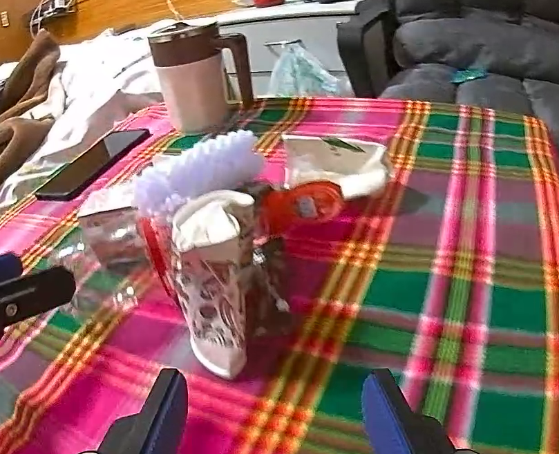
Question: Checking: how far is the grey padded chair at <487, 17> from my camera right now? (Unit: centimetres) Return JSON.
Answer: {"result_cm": 73.3}

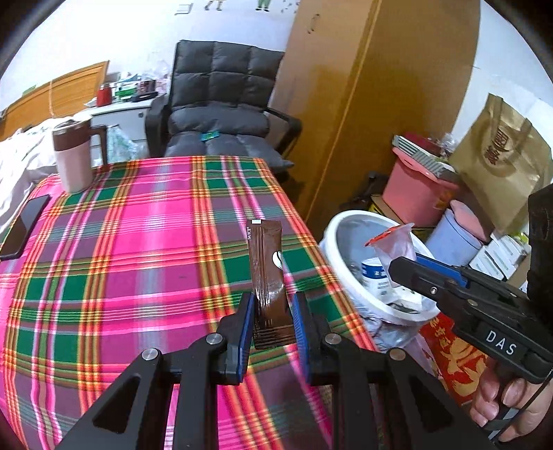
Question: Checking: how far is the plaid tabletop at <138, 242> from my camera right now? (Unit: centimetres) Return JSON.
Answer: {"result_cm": 23.1}

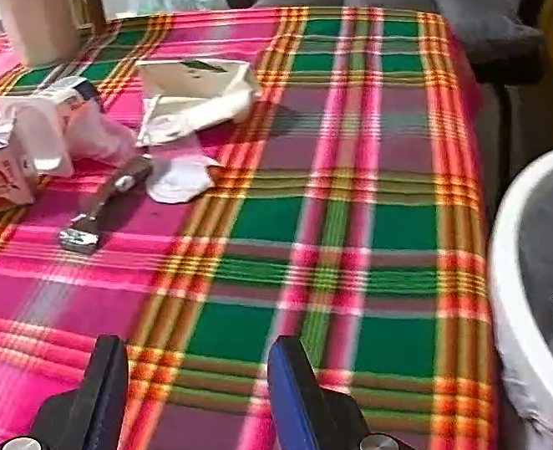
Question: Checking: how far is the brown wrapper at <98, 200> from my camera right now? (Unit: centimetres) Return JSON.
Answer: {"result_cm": 29.8}

